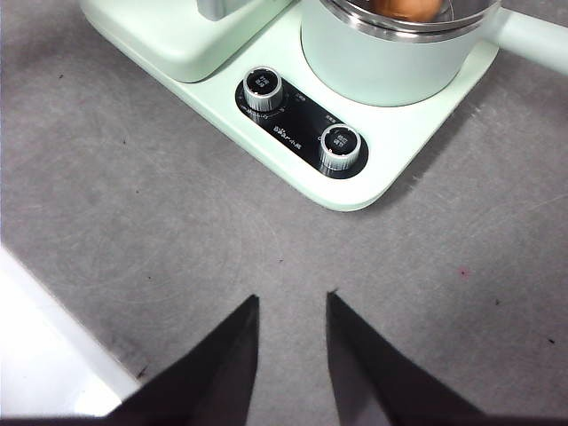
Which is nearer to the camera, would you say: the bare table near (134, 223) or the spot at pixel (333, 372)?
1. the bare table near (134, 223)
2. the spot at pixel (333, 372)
2
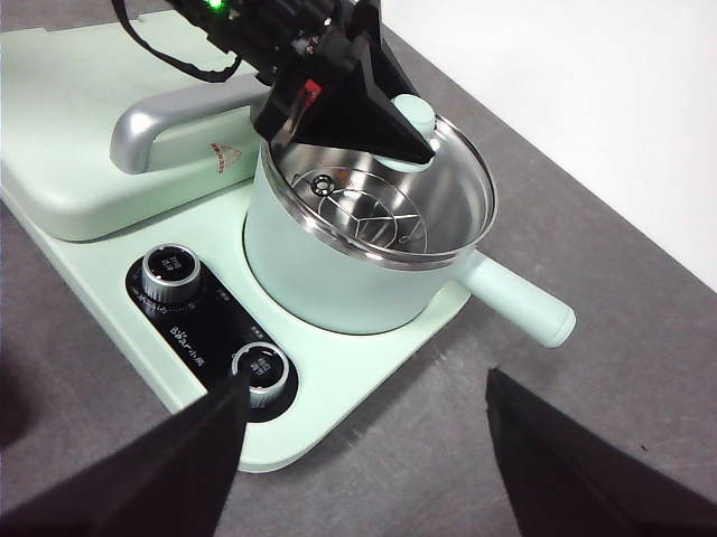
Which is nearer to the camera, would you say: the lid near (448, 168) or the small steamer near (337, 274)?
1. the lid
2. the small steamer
2
